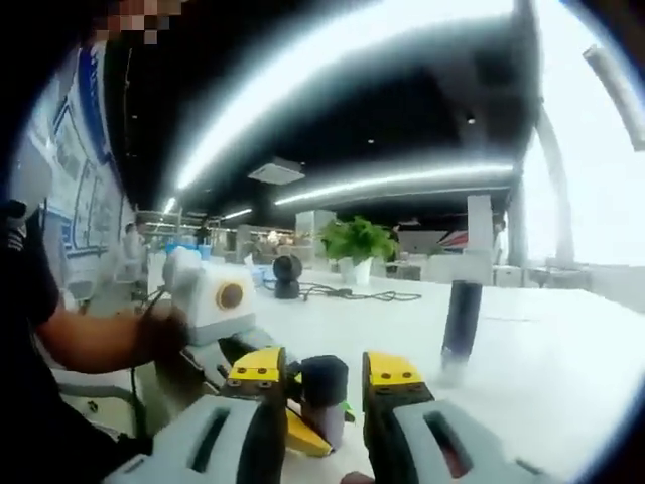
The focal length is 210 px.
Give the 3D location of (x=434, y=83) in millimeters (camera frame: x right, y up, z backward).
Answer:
(1081, 1746, -1567)

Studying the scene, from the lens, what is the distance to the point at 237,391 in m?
0.06

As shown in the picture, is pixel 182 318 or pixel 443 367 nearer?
pixel 182 318

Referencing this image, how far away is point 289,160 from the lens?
359.3 centimetres

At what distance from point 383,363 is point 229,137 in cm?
349.8

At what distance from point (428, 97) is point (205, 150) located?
3435mm

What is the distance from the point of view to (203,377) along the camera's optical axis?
114 mm

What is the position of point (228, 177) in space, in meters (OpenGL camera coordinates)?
(-2.216, 1.488, -3.987)

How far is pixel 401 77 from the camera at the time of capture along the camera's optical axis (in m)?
1.60

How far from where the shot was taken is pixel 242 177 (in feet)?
13.26

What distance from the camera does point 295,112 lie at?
2.30 metres

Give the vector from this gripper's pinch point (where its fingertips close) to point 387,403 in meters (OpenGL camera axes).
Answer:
(0.008, 0.001, 0.069)

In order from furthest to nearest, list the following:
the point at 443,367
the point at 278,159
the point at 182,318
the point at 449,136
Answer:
the point at 278,159 > the point at 449,136 > the point at 443,367 > the point at 182,318

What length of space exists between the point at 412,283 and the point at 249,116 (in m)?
2.74

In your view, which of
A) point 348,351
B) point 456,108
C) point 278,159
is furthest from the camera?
point 278,159

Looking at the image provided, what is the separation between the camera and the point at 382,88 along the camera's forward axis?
181.6cm

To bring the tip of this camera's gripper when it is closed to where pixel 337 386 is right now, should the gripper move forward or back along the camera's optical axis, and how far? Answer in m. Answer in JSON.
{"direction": "back", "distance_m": 0.026}

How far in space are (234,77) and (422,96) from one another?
2089 millimetres

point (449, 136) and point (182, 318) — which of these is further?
point (449, 136)

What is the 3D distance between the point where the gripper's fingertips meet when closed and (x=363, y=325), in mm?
324

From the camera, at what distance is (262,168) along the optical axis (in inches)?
142.91

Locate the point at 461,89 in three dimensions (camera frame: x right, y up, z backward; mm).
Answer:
(1395, 1727, -1522)

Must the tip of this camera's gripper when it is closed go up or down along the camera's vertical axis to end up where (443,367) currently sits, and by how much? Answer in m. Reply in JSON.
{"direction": "down", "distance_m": 0.083}

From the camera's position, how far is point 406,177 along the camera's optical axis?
379.4 cm

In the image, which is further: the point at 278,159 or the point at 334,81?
the point at 278,159

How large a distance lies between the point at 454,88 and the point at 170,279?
105.16 inches

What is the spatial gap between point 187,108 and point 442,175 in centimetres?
432.7
